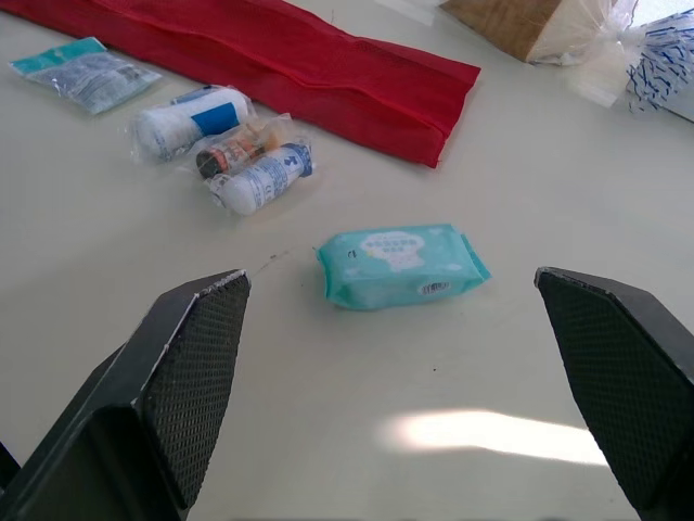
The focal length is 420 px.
Input: In this wrist-camera image, is the teal packet @ <410, 265> closer to the camera than the red pouch @ <388, 97> or farther from it?
Output: closer
Input: Would you say the teal packet @ <410, 265> is wider than 1 inch?
Output: Yes.
Input: On the screen, which way vertically is the red pouch @ <388, 97> from the teal packet @ <410, 265>? Up or down?
Output: up
